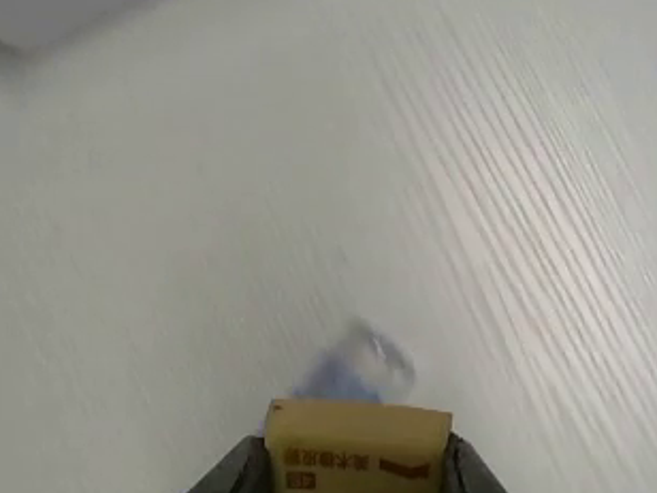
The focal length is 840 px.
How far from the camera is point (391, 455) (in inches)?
5.19

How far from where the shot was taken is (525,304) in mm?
333

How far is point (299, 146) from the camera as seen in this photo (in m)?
0.36

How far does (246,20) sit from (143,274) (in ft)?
0.38

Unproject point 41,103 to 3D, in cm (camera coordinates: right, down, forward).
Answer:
(-12.2, -6.0, 38.0)

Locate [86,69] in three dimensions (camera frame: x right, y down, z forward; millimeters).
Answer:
(-102, -74, 378)

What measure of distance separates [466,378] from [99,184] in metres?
0.18

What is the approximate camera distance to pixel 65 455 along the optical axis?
14.19 inches

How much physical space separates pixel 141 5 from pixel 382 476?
294 mm

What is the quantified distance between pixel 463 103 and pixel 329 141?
0.187ft

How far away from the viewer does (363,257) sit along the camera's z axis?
347 millimetres

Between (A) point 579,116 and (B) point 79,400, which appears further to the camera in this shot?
(B) point 79,400

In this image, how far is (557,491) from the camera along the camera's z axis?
32.1 cm

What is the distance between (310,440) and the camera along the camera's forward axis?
135 millimetres

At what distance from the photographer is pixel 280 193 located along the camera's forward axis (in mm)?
356

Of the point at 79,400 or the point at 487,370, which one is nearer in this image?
the point at 487,370

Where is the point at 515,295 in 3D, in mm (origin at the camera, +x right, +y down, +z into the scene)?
(75, 20, 334)

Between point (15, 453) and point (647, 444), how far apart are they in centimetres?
26.7

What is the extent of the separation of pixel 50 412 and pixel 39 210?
0.09 meters

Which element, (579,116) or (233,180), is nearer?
(579,116)

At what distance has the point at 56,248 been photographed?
0.37 metres
